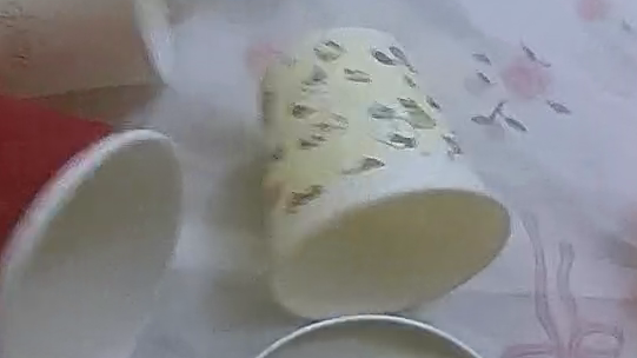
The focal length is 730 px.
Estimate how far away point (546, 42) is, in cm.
29.6
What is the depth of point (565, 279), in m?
0.253
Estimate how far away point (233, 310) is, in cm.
22.4
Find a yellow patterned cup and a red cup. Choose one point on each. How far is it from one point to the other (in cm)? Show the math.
Yellow patterned cup: at (380, 217), depth ~ 18.6 cm
Red cup: at (7, 233), depth ~ 13.6 cm
Gap in the image plane ~ 7.7 cm
Depth gap = 18.6 - 13.6 = 5.0 cm
Total distance = sqrt(gap in the image plane**2 + depth gap**2) = sqrt(7.7**2 + 5.0**2) = 9.2 cm
